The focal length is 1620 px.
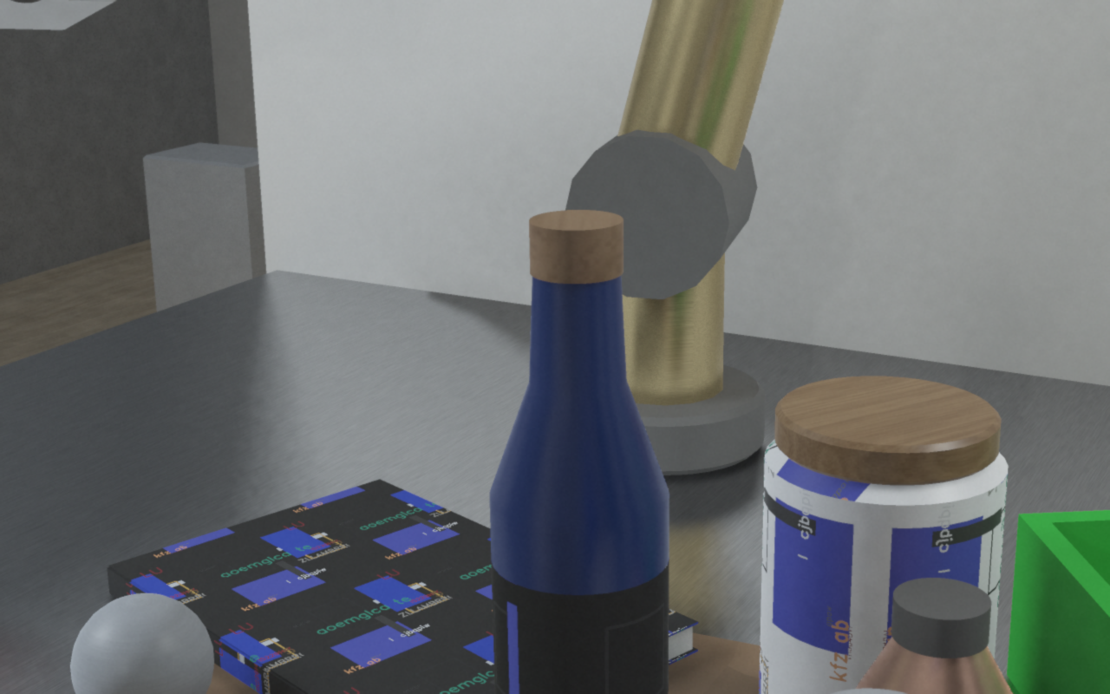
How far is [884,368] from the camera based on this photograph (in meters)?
1.114

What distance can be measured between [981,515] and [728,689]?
6.49 inches

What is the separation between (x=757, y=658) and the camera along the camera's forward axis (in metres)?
0.717

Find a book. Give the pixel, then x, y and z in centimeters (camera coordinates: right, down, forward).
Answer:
(344,596), at (-9.7, 11.5, 75.0)

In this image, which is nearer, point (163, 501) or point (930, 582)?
point (930, 582)

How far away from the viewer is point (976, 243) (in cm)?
109.0

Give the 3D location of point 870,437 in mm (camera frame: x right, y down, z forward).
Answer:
(111, 32, 570)

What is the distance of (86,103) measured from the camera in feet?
13.849

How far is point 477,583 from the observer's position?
761mm

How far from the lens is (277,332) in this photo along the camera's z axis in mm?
1220

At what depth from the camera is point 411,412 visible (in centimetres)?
104.1

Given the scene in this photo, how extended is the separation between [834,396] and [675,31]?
1.077ft

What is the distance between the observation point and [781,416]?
0.595m

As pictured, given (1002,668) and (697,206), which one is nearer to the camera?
(1002,668)

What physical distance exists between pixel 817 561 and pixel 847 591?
0.048 ft

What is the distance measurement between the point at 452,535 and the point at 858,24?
489mm

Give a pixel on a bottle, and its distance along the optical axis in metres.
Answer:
(579, 487), 0.513 metres

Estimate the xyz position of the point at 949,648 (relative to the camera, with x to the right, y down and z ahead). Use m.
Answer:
(0.120, 0.092, 0.495)
